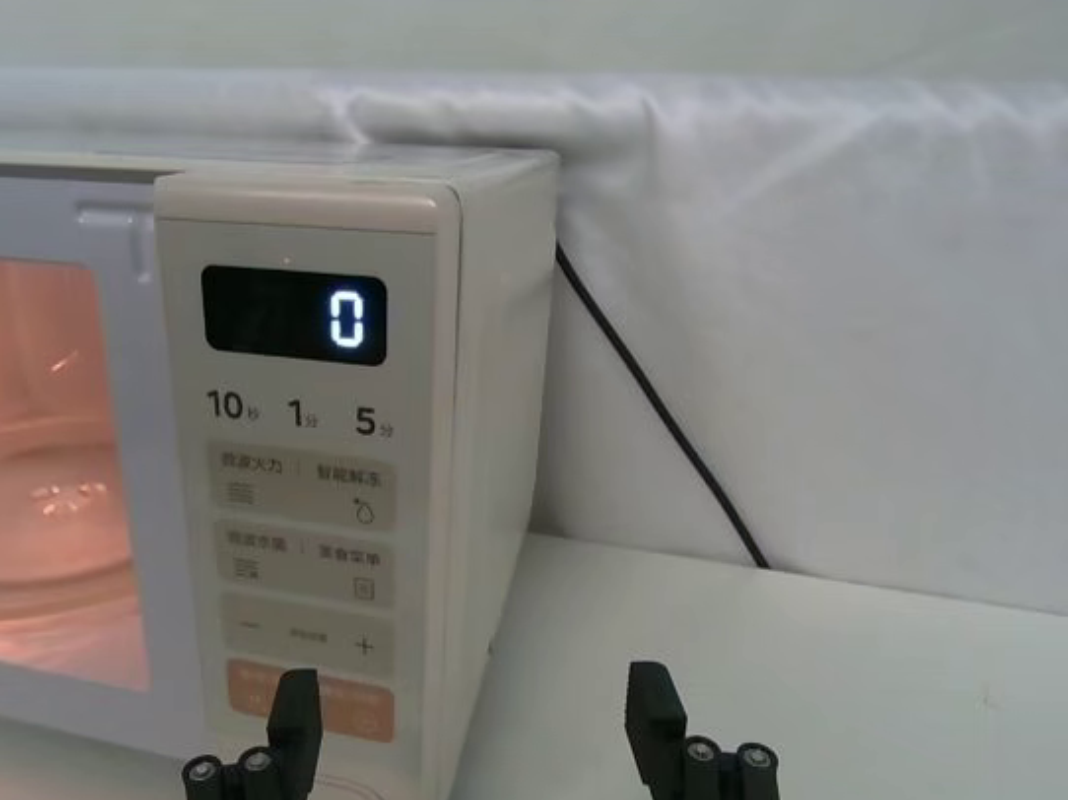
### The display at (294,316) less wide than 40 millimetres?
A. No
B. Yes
B

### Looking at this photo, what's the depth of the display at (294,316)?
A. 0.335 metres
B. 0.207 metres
B

